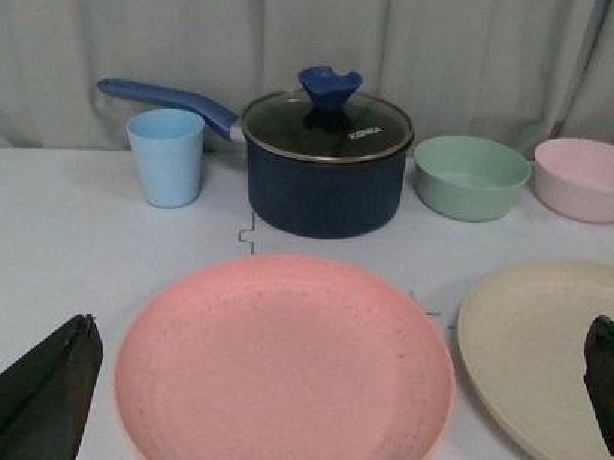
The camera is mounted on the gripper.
> Now determine: point (196, 408) or point (374, 305), which is farther from the camera? Format: JSON
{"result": "point (374, 305)"}
> what depth is point (78, 88) at
Measure in centimeters. Format: JSON
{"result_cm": 63.7}
> Hey, which is nearer the camera, point (200, 309) or point (611, 389)? Format: JSON
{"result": "point (611, 389)"}
> Tell me how far into the scene point (610, 197) sits, measured from the camera. Measure in centimeters. Format: JSON
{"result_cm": 60.1}
> Length of the straight line joining point (374, 305) and point (196, 408) in centimeters? Format: JSON
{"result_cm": 16.1}
> Let me check the distance from point (610, 197) to point (384, 102). Measure in centimeters. Format: JSON
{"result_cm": 24.1}
> Can you tell if point (384, 102) is more than 33 centimeters away from the camera? Format: JSON
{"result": true}
